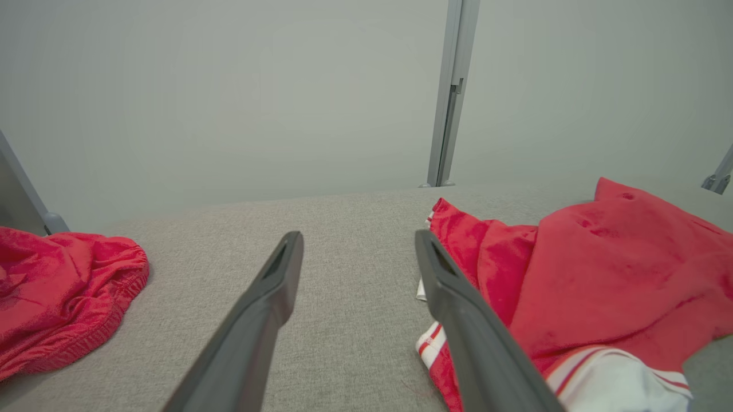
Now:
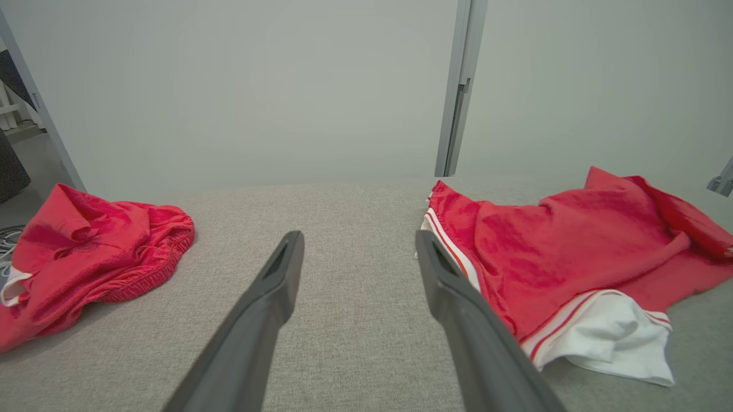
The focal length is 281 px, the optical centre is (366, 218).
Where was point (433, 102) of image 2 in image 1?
[424, 104]
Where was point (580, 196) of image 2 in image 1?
[594, 212]
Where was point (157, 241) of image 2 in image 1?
[96, 288]
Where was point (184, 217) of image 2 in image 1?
[136, 252]
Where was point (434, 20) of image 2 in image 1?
[423, 16]
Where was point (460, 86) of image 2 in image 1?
[453, 86]
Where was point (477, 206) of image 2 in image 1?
[485, 226]
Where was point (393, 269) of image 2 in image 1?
[391, 315]
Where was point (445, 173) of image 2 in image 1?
[438, 180]
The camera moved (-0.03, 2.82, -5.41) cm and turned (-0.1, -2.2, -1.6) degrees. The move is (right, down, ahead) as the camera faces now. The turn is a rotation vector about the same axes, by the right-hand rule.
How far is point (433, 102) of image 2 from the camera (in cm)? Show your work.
In image 1: (424, 104)
Lens distortion: small
Corrected for the turn = (424, 104) rotated by (0.1, 2.2, 1.6) degrees = (439, 104)
Disparity in x = 439 - 433 = 6 px, too small to triangulate
Depth by eye ≈ 71.4 cm
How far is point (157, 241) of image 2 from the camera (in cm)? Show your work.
In image 1: (96, 288)
Lens distortion: too large to triangulate
Depth by eye ≈ 28.1 cm
